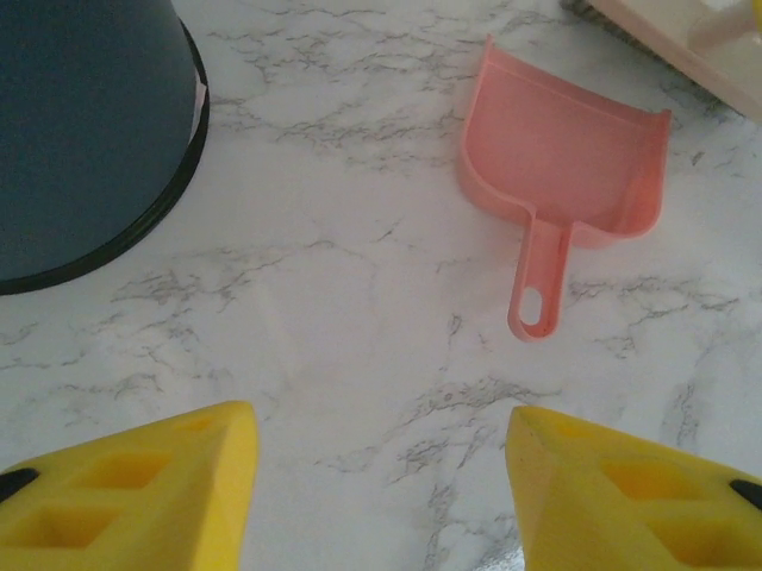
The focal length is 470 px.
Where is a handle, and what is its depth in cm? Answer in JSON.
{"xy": [545, 243], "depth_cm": 28.6}
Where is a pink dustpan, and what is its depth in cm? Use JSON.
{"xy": [564, 161], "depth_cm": 32.3}
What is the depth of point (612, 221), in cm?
31.8
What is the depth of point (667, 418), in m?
0.297
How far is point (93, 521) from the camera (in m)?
0.061
